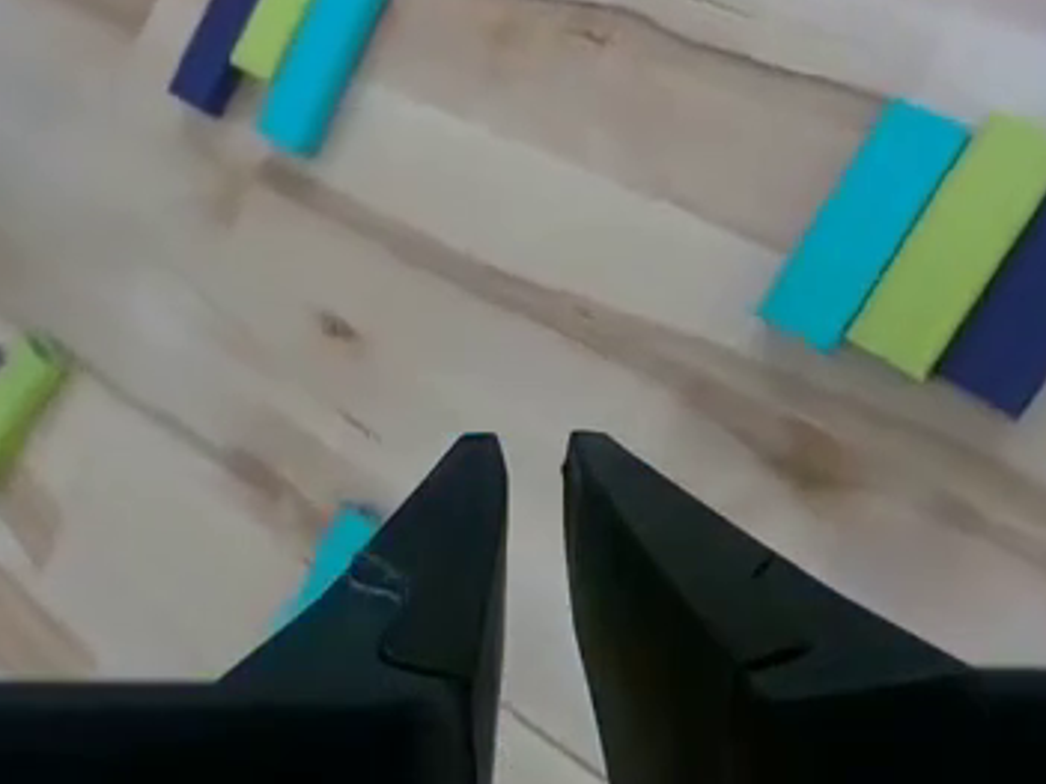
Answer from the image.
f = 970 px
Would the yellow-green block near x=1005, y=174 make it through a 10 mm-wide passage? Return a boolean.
false
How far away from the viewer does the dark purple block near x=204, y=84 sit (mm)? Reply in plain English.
The dark purple block near x=204, y=84 lies at roughly 405 mm from the camera.
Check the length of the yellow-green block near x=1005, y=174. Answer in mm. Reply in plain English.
The overall length of the yellow-green block near x=1005, y=174 works out to 76 mm.
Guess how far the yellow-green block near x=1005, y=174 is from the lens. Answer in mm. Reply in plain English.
The z-distance from the camera to the yellow-green block near x=1005, y=174 is 269 mm.
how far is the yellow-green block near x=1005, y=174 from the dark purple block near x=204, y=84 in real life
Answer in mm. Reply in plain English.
Going straight from the dark purple block near x=204, y=84 to the yellow-green block near x=1005, y=174 covers 298 mm.
